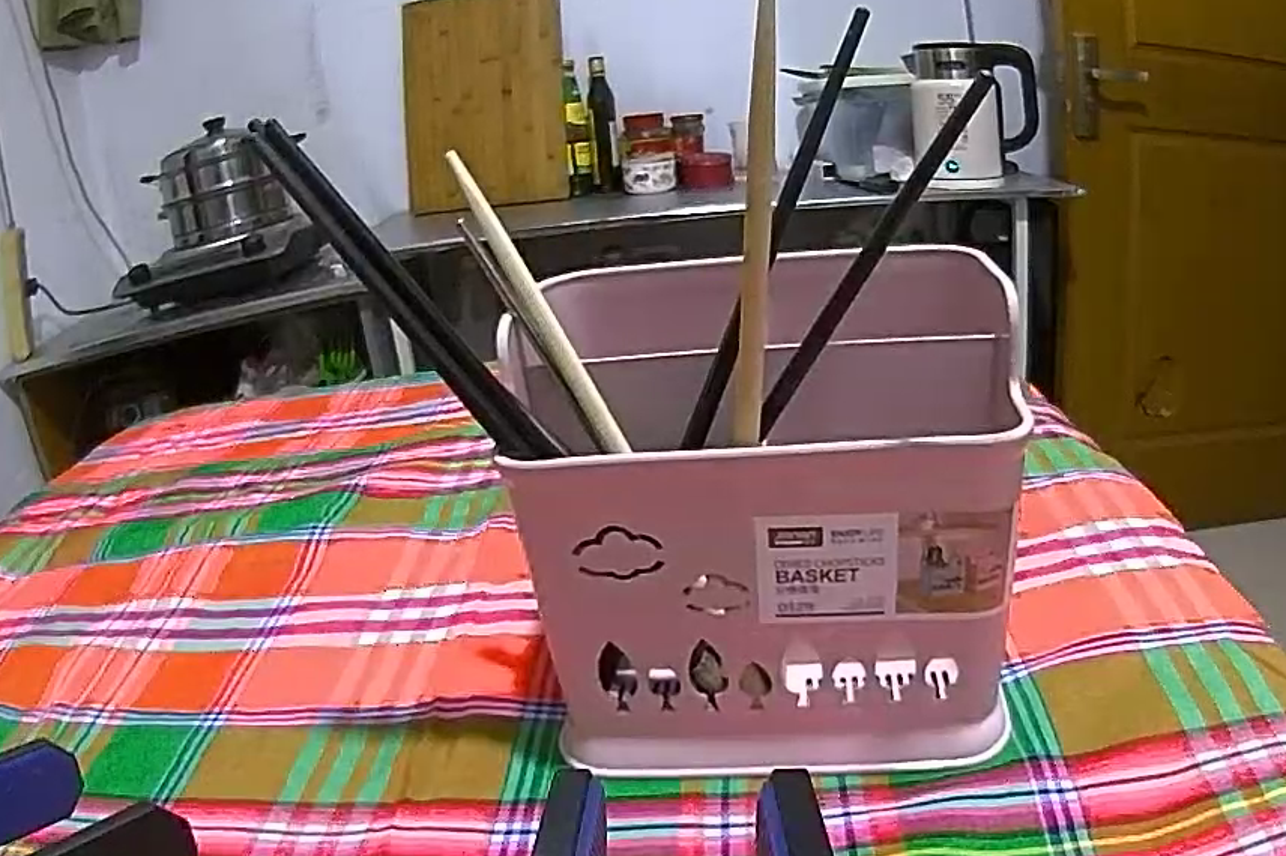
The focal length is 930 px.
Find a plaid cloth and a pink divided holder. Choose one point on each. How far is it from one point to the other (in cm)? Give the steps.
Plaid cloth: pixel (266, 613), depth ≈ 40.3 cm
Pink divided holder: pixel (799, 599), depth ≈ 25.5 cm
Offset across the image ≈ 22.4 cm
Depth offset = 40.3 - 25.5 = 14.8 cm
Straight-line distance = sqrt(offset across the image^2 + depth offset^2) = sqrt(22.4^2 + 14.8^2) = 26.8 cm
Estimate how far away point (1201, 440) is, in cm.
161.7
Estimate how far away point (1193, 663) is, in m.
0.288
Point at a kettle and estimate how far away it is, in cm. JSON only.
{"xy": [942, 65], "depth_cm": 122.5}
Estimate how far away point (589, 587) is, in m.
0.263
